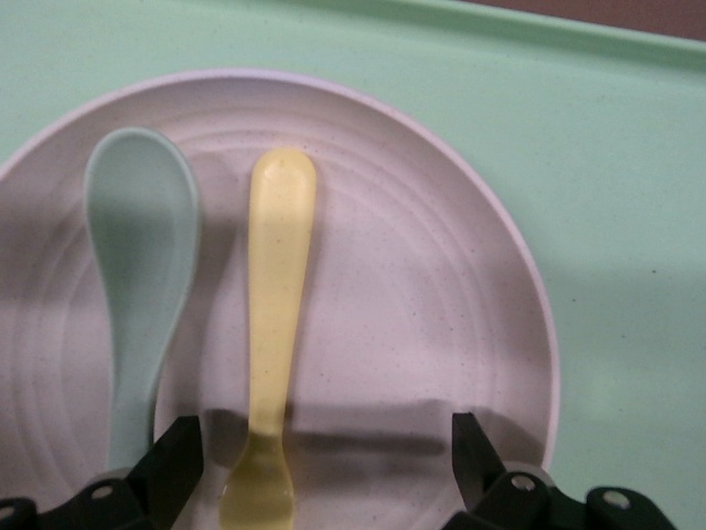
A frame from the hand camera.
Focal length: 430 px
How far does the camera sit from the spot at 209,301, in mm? Approx. 148 mm
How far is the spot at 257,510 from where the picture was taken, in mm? Approx. 143 mm
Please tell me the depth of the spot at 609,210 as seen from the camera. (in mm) Approx. 153 mm
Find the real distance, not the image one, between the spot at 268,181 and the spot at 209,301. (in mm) Approx. 47 mm
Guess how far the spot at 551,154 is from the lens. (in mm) Approx. 152 mm
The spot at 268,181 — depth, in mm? Approx. 136 mm
